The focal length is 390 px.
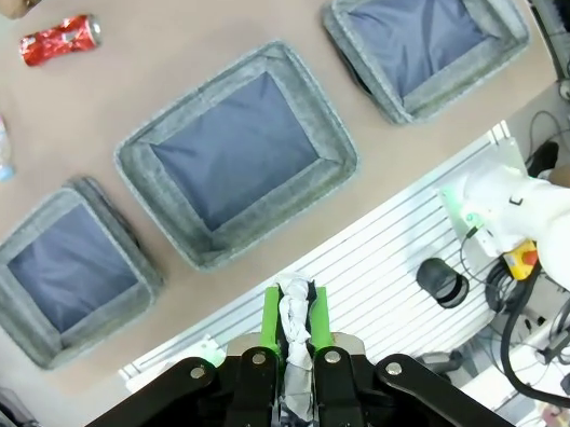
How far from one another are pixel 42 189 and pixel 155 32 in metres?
0.308

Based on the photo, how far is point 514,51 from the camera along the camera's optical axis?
522 mm

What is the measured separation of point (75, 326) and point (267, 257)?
370 mm

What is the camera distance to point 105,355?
637mm

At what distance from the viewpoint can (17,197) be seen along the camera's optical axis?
54.8cm

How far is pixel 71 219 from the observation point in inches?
22.21

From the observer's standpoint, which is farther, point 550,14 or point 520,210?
point 550,14

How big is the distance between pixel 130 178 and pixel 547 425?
127.8cm

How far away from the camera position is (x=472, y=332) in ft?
2.977

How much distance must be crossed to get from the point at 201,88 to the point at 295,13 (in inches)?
7.57

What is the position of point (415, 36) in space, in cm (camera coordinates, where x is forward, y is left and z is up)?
(56.4, -21.1, 28.5)

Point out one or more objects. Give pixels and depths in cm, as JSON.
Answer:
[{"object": "wad", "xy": [298, 319], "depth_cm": 13.4}]

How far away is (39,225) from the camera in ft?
1.820

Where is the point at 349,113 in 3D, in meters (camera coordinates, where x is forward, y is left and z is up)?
(0.589, -0.100, 0.154)

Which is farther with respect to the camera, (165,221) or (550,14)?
(550,14)

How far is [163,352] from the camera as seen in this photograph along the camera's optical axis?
0.795 m

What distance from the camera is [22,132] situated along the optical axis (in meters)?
0.523

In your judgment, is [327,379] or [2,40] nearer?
[327,379]
